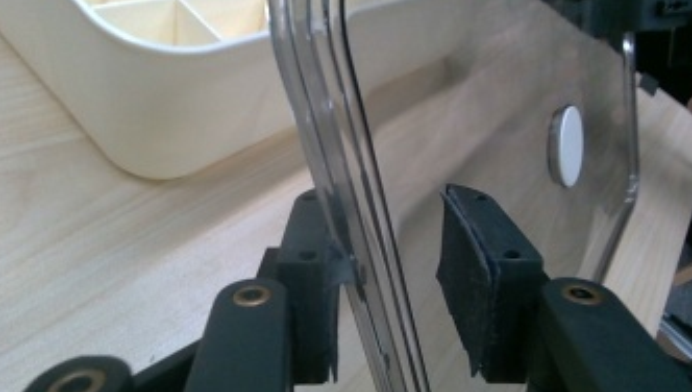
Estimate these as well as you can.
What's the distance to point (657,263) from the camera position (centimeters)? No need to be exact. Approximately 30 centimeters.
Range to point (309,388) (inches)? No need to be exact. Approximately 7 inches.
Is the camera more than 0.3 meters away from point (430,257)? No
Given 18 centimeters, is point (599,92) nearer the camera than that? No
